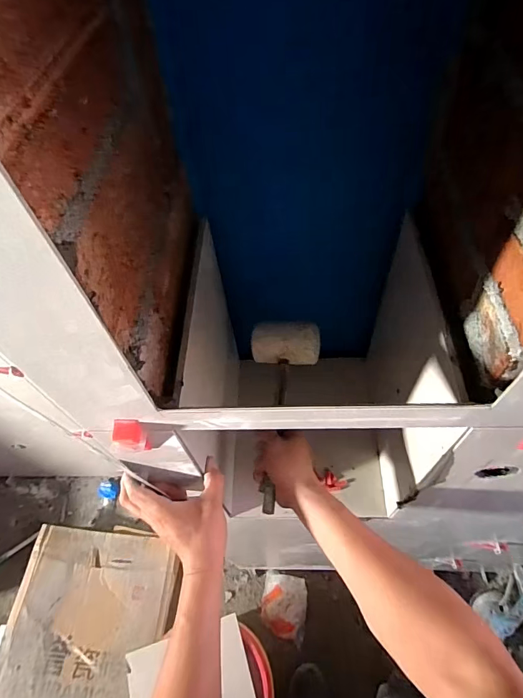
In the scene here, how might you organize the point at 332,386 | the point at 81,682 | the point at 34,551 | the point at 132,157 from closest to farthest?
the point at 132,157 < the point at 332,386 < the point at 81,682 < the point at 34,551

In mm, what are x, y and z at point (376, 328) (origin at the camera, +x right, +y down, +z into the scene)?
(202, -37, 713)

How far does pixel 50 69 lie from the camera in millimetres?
220

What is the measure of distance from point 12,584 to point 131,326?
1570mm

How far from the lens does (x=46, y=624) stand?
1247mm

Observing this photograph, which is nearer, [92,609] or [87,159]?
[87,159]

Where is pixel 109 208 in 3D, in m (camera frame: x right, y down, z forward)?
(-0.106, -0.098, 0.283)

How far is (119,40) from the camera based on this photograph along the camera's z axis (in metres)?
0.306

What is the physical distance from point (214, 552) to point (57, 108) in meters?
0.436

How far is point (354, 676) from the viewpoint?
110.0 centimetres

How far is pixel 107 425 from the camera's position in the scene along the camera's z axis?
35.5cm

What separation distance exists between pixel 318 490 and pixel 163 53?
503mm

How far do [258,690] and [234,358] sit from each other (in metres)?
0.805

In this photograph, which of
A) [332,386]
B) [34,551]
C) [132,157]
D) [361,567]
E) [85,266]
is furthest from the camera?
[34,551]

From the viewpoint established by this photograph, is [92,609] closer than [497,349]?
No

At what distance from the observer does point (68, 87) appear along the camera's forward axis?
9.34 inches

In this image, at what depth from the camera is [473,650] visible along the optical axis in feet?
1.219

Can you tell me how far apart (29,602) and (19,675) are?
0.179 m

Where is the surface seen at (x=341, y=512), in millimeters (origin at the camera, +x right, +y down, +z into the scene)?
(94, 192, 476)

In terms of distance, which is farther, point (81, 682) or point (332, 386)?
point (81, 682)

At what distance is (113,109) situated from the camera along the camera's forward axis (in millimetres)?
290

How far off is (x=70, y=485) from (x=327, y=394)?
1241 mm

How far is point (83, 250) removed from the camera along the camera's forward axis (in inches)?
9.71
